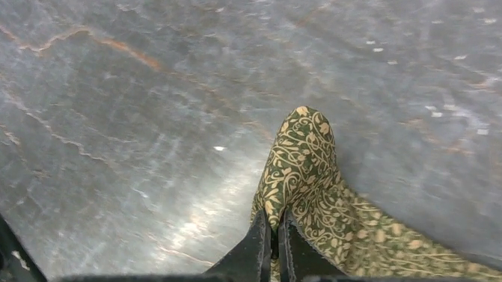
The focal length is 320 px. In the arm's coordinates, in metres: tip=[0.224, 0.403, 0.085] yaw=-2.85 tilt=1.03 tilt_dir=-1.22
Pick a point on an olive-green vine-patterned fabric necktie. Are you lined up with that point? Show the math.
Olive-green vine-patterned fabric necktie: at (377, 248)
Where the gripper would land, going straight down: (288, 220)
Offset right in the image ~ 0.057 m
Offset up in the image ~ -0.018 m
Image right, in the arm's axes = (cos(yaw), sin(yaw)) = (cos(-2.85), sin(-2.85)) = (-0.958, -0.287)
Image up, in the arm's axes = (-sin(yaw), cos(yaw)) = (0.287, -0.958)
Move = offset right * image right + offset up * image up = 0.057 * (-0.958, -0.287) + (-0.018) * (0.287, -0.958) = (-0.060, 0.001) m
New position = tip + move = (0.224, 0.403) + (-0.060, 0.001) = (0.164, 0.404) m
Length of the move = sqrt((-0.060)**2 + 0.001**2) = 0.060 m
Lined up (within 0.02 m)? 0.060 >= 0.02, so no
